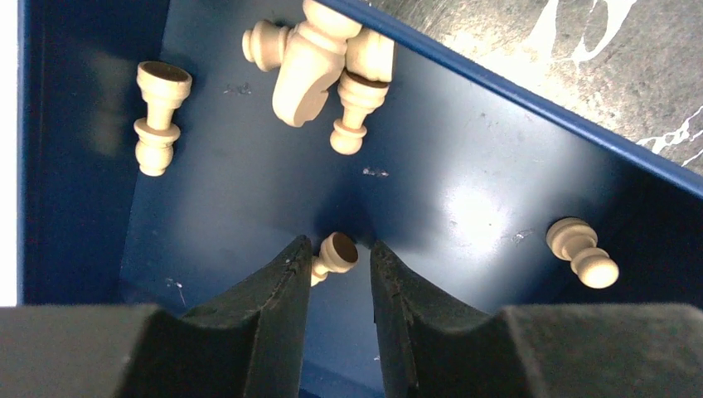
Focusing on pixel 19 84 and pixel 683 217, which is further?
pixel 683 217

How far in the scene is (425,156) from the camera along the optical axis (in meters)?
0.133

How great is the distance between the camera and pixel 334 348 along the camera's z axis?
18.4 cm

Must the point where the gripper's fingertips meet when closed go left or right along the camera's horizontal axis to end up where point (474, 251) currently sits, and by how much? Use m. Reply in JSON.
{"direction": "right", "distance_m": 0.056}

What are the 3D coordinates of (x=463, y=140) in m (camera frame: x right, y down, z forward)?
(0.043, -0.022, 0.128)

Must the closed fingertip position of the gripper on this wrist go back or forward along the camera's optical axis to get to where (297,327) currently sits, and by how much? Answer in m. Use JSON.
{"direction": "back", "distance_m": 0.039}

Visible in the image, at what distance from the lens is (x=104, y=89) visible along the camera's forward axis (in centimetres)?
11.0

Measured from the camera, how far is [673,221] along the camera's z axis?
11.1cm

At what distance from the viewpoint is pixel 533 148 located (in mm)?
126

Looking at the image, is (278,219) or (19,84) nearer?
(19,84)

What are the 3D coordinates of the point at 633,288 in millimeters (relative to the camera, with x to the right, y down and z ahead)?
(96, 28, 117)

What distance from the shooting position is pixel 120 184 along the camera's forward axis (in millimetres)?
144

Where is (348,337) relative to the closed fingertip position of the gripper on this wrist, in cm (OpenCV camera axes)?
(0.4, 5.0, 3.0)

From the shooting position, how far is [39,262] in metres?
0.113

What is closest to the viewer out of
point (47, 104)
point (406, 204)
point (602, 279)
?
point (47, 104)

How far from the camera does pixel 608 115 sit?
0.395 feet

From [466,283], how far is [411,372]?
0.100 meters

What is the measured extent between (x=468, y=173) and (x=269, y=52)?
0.267 feet

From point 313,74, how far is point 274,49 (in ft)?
0.075

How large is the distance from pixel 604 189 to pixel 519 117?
0.140 ft

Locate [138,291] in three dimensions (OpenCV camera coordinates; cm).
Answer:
(-10.7, 4.6, 18.5)

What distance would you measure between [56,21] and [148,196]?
0.288 ft

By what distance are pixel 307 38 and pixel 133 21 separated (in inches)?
2.26

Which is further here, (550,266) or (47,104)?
(550,266)

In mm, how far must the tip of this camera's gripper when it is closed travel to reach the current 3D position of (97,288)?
114

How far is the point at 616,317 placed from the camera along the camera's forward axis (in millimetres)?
33

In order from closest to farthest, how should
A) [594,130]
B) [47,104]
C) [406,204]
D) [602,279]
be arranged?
[594,130], [47,104], [602,279], [406,204]
